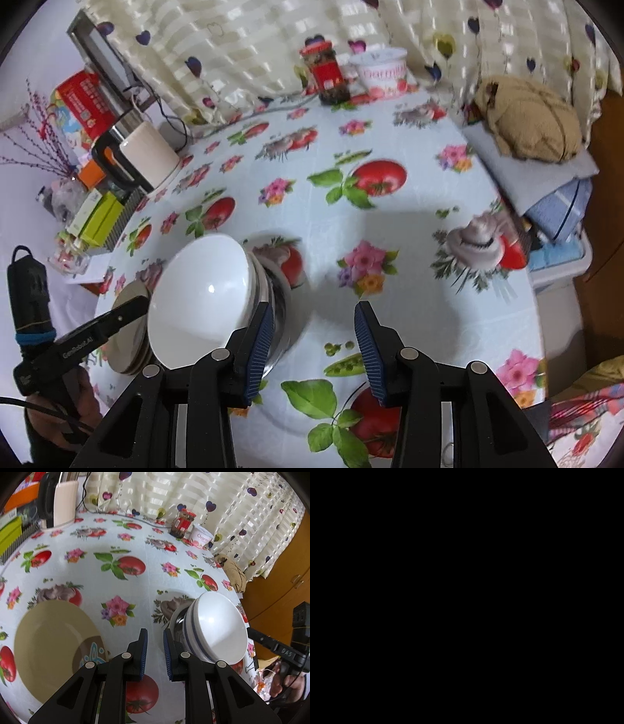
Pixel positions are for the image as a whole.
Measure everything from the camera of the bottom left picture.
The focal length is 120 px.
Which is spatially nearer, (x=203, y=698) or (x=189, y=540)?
(x=203, y=698)

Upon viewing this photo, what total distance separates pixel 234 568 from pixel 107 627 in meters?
0.77

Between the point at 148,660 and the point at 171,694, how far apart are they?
69 mm

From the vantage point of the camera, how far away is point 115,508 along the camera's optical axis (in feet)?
1.34

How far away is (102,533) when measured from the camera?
29.6 centimetres

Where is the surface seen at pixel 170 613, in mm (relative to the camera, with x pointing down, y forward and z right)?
(22, 227, 32)

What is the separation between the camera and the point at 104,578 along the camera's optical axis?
21.6 centimetres

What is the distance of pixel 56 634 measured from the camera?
120 millimetres

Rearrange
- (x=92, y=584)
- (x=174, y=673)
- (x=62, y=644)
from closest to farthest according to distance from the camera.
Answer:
(x=174, y=673)
(x=62, y=644)
(x=92, y=584)

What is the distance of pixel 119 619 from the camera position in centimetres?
18.4

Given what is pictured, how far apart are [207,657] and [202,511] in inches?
26.24

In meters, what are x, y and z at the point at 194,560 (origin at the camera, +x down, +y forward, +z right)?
(-0.145, 0.386, 0.140)

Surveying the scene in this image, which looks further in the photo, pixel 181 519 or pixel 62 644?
pixel 181 519

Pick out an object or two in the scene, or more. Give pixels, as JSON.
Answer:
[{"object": "yellow plate", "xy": [48, 646]}, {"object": "white bowl", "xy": [219, 627]}]

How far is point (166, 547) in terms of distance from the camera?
0.37 m

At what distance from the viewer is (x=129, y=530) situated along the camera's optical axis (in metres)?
0.36

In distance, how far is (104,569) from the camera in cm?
22.8

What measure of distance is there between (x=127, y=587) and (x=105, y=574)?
0.05 m
